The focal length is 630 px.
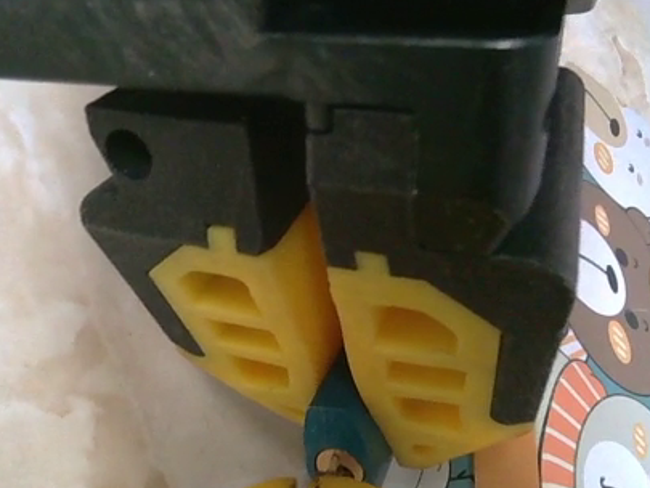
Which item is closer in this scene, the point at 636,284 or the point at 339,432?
the point at 339,432

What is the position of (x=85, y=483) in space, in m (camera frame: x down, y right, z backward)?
(0.050, -0.049, -0.127)

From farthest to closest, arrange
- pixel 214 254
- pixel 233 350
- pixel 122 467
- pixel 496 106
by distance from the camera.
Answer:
1. pixel 122 467
2. pixel 233 350
3. pixel 214 254
4. pixel 496 106

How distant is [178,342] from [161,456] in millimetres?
53

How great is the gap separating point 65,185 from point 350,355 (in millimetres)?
97

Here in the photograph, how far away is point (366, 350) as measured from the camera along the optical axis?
3.16 inches

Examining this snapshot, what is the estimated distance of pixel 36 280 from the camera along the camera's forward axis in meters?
0.137

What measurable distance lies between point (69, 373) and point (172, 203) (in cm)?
8.0

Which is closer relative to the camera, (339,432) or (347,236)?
(347,236)

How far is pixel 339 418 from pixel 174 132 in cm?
5.2

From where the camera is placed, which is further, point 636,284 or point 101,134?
point 636,284

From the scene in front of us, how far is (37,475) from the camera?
0.122m

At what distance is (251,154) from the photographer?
0.063 metres

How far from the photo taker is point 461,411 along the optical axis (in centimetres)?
8.7

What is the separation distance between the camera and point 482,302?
64mm

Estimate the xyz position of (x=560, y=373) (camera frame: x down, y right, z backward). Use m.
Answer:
(0.023, 0.043, -0.114)

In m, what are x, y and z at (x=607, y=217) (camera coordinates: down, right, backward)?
(-0.006, 0.065, -0.147)

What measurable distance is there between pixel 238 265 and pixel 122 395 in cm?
7.9

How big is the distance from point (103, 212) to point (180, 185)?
0.013 m

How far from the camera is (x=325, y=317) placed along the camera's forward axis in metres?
0.092

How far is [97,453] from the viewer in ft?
0.427

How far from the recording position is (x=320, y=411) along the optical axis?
0.313 ft

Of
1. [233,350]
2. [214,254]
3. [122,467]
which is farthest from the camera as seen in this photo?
[122,467]
